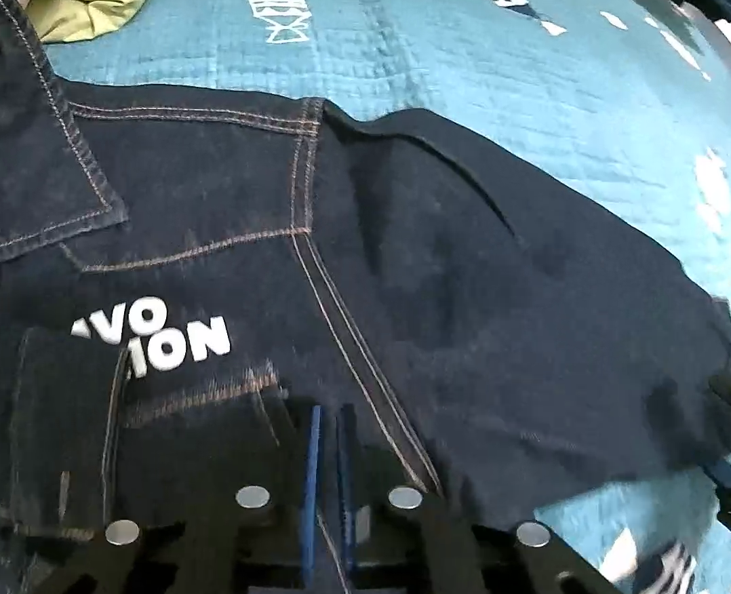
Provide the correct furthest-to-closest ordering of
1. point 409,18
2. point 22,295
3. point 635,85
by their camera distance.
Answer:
point 635,85, point 409,18, point 22,295

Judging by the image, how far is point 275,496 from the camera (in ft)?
0.258

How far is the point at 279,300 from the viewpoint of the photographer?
0.158 meters

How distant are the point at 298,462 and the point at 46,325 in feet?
0.394

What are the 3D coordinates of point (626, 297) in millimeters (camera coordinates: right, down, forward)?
(154, -1, 208)

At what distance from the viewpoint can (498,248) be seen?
195 millimetres

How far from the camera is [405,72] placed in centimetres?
24.7

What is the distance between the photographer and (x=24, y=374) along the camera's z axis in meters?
0.112

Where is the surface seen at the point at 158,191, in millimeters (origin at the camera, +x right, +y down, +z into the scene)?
(-95, -50, 171)

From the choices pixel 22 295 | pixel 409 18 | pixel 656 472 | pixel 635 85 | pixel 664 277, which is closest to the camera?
pixel 22 295

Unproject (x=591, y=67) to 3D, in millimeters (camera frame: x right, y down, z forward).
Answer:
(238, -235, 332)

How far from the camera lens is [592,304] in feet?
0.643

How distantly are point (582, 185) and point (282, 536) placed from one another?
282 mm

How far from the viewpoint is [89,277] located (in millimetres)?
144

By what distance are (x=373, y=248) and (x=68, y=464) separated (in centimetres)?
15.5

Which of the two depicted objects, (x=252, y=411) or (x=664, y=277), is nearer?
(x=252, y=411)

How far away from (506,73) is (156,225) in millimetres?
274

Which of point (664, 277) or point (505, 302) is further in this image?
point (664, 277)

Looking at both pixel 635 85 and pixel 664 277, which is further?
pixel 635 85

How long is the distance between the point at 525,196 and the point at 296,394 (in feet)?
0.522

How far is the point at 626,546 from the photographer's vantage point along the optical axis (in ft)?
0.584

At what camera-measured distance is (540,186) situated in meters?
0.219

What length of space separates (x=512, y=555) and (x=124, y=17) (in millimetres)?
346
